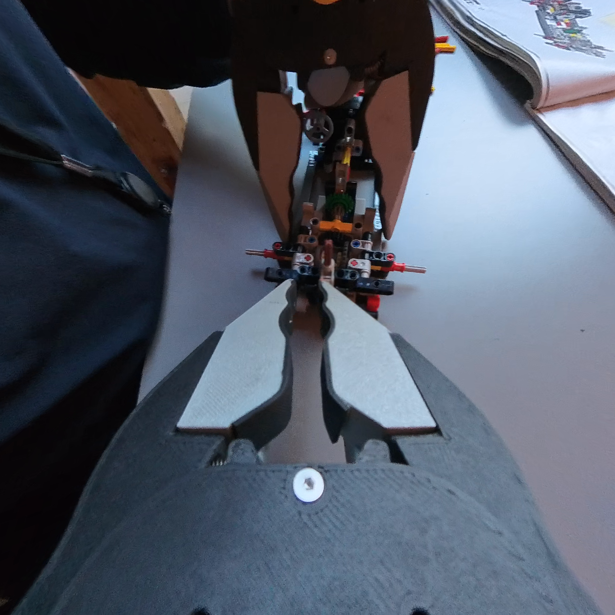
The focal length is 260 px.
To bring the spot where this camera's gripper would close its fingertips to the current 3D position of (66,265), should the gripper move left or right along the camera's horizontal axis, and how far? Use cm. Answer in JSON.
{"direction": "left", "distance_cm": 14.5}

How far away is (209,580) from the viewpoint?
3.9 centimetres

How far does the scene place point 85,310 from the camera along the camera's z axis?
0.534ft

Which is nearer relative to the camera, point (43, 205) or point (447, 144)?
point (43, 205)

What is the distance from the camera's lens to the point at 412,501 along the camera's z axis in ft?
0.156

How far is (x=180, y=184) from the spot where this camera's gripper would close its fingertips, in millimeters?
199

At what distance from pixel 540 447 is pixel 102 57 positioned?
1.476 ft

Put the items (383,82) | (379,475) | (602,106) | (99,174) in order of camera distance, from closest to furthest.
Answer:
(379,475) < (383,82) < (99,174) < (602,106)

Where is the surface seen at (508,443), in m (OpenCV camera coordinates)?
(0.120, 0.081, 0.154)

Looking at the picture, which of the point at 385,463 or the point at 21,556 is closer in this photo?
the point at 385,463

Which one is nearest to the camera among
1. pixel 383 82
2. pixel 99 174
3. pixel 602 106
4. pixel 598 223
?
pixel 383 82

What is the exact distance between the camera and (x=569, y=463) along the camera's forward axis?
0.148m

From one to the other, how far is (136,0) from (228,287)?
0.225 meters

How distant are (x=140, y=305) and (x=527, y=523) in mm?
223

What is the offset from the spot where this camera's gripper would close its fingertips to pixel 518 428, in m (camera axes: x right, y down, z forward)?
(0.128, 0.087, 0.004)

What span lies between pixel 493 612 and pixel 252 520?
0.037 m

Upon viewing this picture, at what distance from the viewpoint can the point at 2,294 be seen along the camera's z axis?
13.2 cm

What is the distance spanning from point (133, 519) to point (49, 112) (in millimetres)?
247

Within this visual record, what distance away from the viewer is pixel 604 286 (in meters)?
0.185

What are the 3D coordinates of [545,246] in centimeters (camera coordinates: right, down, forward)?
(18.5, -4.7, 20.0)

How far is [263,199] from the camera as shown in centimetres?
24.3

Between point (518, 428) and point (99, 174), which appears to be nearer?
point (518, 428)

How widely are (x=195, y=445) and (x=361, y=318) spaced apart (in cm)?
7.0

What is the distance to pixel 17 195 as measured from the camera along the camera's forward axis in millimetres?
142

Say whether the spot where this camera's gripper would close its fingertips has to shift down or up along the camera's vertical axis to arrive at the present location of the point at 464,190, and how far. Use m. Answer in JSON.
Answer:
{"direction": "up", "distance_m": 0.089}

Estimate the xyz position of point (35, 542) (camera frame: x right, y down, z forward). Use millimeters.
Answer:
(-192, 166, 182)

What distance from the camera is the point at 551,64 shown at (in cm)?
24.1
